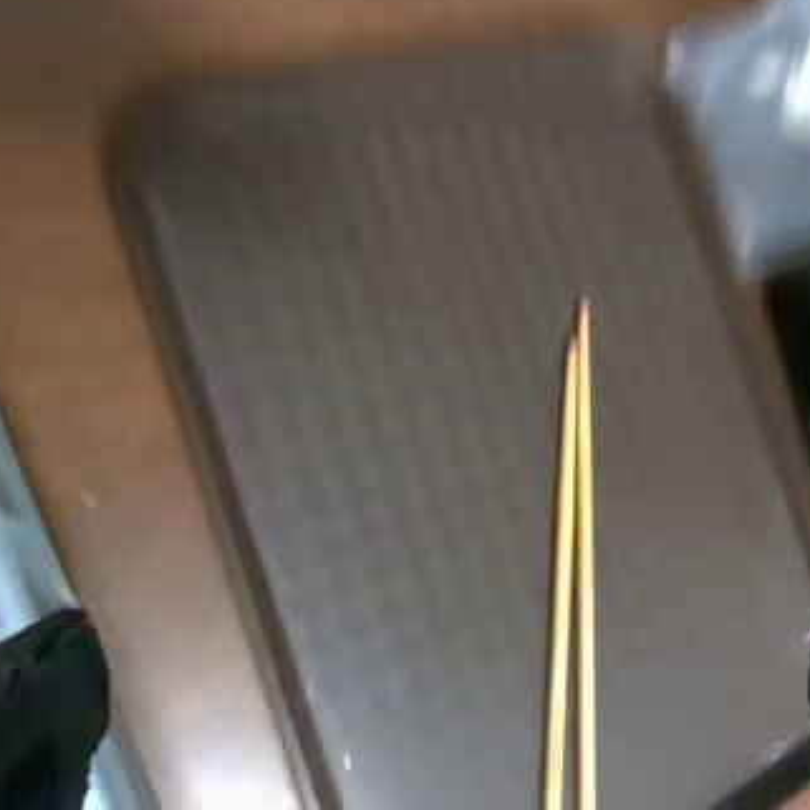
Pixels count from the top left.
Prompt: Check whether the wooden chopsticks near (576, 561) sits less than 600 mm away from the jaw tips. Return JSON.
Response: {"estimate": true}

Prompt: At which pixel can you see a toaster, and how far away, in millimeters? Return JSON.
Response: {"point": null, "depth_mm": null}

